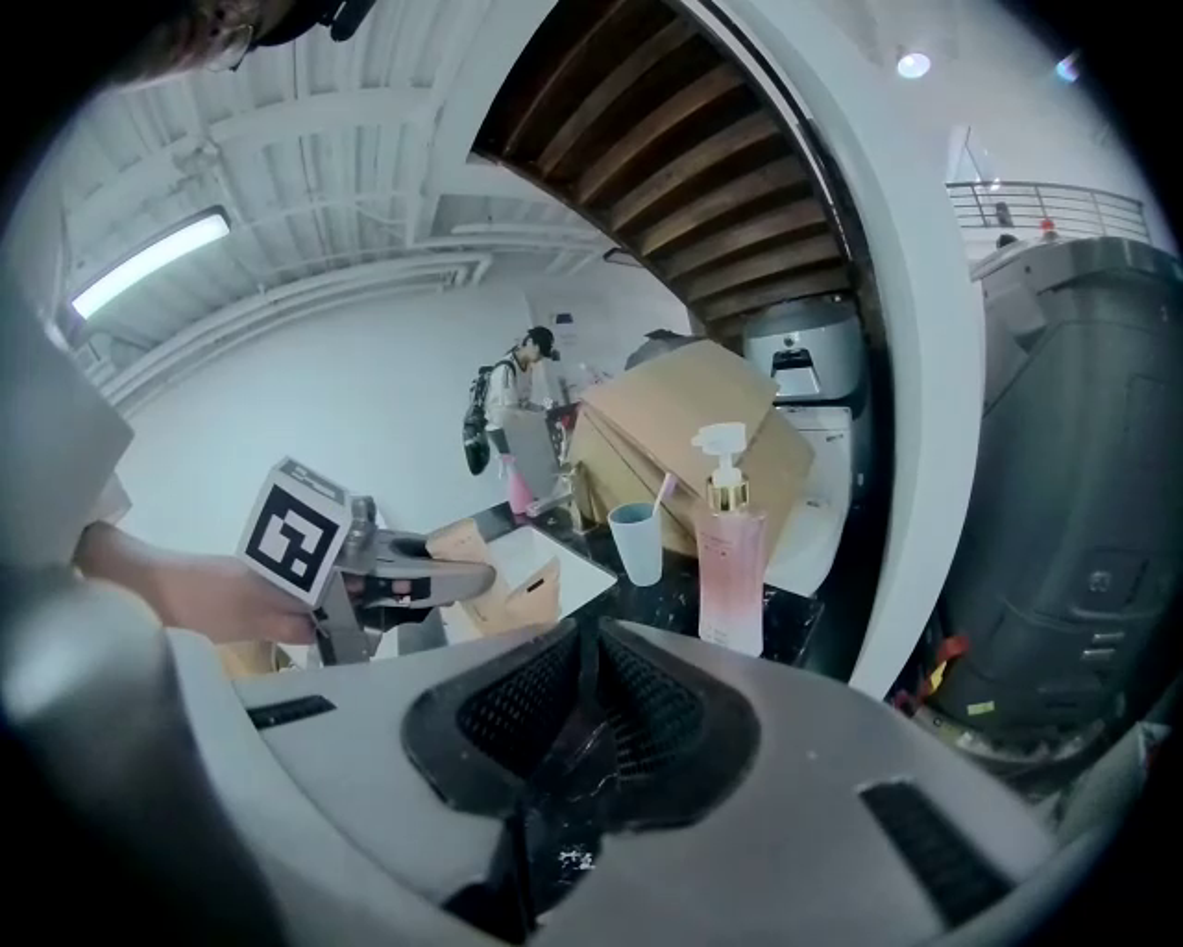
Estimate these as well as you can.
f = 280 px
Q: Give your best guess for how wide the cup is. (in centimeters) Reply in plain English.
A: It measures about 6.8 cm.
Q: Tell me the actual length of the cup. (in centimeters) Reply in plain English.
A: 13.4 cm.
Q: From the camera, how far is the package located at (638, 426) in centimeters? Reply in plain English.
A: It's roughly 43.4 cm from the lens.
